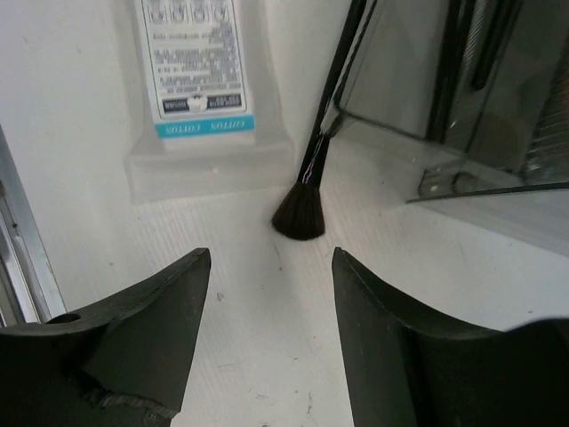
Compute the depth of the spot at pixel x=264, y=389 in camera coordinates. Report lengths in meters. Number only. 0.254
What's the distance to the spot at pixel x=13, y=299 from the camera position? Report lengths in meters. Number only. 0.245
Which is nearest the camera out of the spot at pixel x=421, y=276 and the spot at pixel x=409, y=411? spot at pixel x=409, y=411
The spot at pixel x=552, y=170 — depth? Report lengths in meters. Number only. 0.132
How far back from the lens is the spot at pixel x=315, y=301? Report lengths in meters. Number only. 0.256
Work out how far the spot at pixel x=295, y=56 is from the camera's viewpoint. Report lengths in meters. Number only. 0.255
